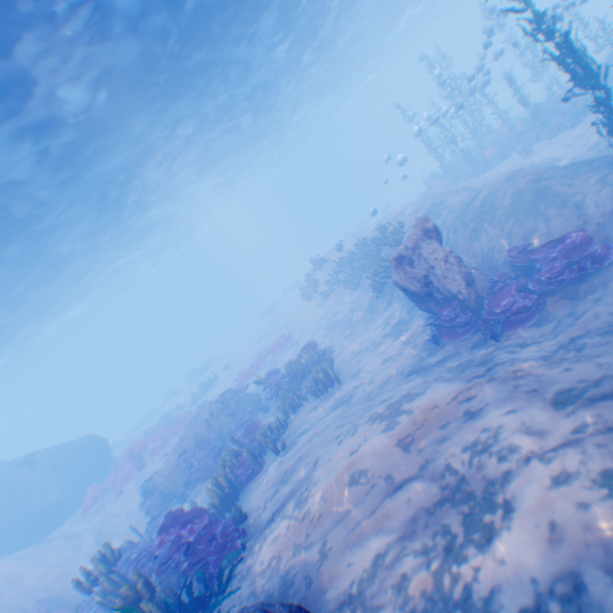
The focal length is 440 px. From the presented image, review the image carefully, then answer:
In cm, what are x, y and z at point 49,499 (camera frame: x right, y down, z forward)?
(-1518, 1125, 2673)

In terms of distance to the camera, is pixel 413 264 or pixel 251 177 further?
pixel 251 177

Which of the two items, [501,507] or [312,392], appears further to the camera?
[312,392]

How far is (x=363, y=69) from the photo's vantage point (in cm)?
4505

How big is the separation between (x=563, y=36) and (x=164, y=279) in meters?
73.2

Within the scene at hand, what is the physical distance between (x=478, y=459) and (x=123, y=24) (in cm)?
1447

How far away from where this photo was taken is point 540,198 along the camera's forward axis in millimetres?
11192

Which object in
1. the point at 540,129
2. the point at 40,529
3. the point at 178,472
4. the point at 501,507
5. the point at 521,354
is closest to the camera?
the point at 501,507

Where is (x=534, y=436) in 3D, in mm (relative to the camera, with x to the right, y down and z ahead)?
(2463, 1391, 4857)

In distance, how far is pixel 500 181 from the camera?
13153 mm

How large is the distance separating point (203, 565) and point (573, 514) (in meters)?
7.40

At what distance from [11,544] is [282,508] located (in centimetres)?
2580

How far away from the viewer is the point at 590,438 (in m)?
4.39

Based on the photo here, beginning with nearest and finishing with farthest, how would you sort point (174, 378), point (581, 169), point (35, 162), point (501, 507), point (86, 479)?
point (501, 507), point (581, 169), point (35, 162), point (86, 479), point (174, 378)

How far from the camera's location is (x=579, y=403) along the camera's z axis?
498cm

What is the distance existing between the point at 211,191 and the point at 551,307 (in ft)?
121

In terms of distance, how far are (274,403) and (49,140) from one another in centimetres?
1285

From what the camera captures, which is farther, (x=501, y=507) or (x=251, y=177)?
(x=251, y=177)

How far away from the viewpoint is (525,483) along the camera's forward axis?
4.43 meters

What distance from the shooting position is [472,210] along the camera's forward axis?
1356 cm

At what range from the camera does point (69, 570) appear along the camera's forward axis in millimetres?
17947

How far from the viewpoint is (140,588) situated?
7.94 meters

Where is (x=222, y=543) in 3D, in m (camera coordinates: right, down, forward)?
(-1.55, 4.36, 8.46)
